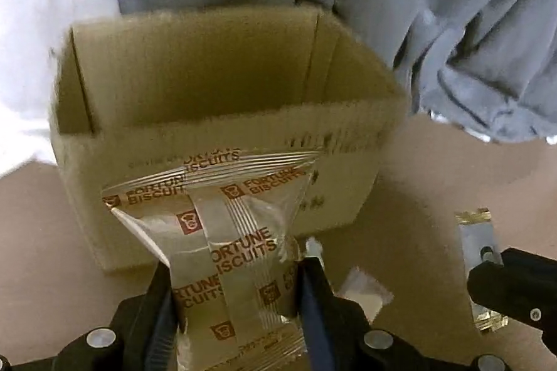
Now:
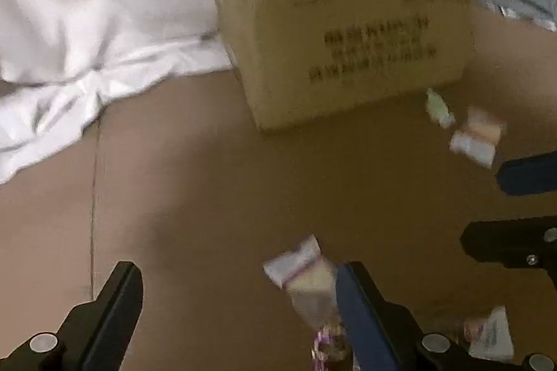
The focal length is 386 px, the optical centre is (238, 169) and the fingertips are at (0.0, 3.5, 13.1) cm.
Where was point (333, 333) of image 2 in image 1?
out of view
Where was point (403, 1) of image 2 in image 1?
[286, 154]
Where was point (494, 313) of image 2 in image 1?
out of view
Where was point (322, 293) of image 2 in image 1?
out of view
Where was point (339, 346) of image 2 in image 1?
out of view
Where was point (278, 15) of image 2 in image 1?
[110, 175]
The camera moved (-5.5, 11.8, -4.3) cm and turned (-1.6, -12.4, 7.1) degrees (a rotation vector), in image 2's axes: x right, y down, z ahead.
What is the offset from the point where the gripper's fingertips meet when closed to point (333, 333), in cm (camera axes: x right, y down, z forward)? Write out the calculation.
Match in image 1: out of view, so can't triangulate
Depth ≈ 21.6 cm
Right of the camera ≈ 5.8 cm
Down from the camera ≈ 10.1 cm
From the fingertips = (right, down, depth) − fingertips = (5.8, 10.1, 21.6) − (0.0, 3.5, 13.1) = (5.8, 6.6, 8.5) cm
Is that point where the fingertips would close? no
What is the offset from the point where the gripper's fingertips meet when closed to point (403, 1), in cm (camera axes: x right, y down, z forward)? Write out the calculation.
Match in image 1: (286, 154)
Lens distortion: too large to triangulate
Depth ≈ 27.8 cm
Right of the camera ≈ 13.7 cm
Down from the camera ≈ -13.9 cm
From the fingertips = (right, down, depth) − fingertips = (13.7, -13.9, 27.8) − (0.0, 3.5, 13.1) = (13.7, -17.4, 14.7) cm
Is that point where the fingertips would close? no
